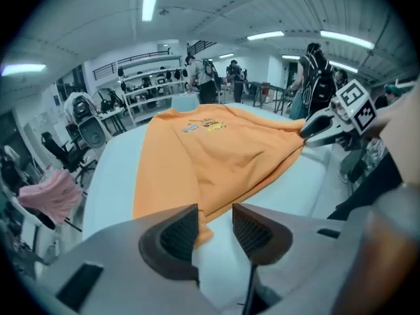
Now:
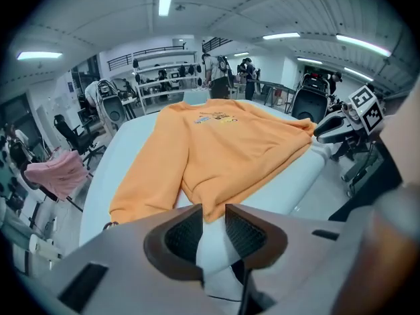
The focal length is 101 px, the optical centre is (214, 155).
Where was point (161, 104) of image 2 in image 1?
[149, 111]
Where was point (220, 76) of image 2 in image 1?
[206, 81]
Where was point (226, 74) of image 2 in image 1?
[213, 78]
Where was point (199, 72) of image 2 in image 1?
[185, 76]
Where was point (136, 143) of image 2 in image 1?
[121, 165]
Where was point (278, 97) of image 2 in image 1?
[266, 95]
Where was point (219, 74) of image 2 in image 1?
[205, 79]
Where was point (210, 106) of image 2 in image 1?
[200, 112]
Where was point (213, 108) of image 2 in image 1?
[203, 115]
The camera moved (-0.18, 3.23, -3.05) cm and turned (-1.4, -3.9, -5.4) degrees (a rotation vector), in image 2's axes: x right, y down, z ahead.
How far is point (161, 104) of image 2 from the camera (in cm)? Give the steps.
Same point in image 1: (149, 111)
Lens distortion: too large to triangulate
Estimated depth ≈ 327.6 cm
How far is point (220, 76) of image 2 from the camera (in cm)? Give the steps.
Same point in image 1: (206, 81)
Lens distortion: too large to triangulate
Estimated depth ≈ 191.8 cm
